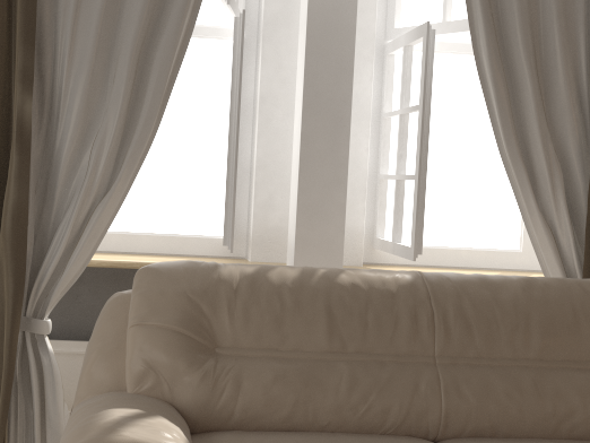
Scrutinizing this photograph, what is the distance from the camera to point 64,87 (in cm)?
352

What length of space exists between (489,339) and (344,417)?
505 mm

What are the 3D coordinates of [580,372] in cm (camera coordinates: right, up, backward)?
(83, -44, -300)

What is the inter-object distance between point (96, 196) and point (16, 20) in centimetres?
68

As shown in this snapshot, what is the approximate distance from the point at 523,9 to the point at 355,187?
1.10 meters

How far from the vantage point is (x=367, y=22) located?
173 inches

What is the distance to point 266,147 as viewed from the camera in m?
4.36

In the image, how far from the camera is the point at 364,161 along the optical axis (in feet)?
14.5

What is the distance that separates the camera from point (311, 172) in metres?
4.03

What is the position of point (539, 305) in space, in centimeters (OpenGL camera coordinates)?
(74, -25, -308)

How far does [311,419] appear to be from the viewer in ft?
9.27

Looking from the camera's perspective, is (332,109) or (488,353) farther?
(332,109)

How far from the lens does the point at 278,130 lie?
4.37 meters

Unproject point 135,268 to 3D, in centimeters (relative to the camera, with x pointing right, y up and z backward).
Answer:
(-65, -19, -406)

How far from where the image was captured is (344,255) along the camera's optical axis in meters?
4.43

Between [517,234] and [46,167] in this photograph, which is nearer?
[46,167]

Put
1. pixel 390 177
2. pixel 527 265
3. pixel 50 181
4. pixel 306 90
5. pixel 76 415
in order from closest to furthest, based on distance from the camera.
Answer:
pixel 76 415 → pixel 50 181 → pixel 306 90 → pixel 390 177 → pixel 527 265

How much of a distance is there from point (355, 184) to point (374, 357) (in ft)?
5.27

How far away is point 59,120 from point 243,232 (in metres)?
1.19

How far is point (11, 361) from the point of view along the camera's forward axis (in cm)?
345

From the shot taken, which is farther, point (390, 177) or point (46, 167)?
point (390, 177)

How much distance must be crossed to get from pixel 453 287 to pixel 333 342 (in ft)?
1.43

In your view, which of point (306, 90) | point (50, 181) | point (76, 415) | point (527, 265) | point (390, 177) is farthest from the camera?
point (527, 265)
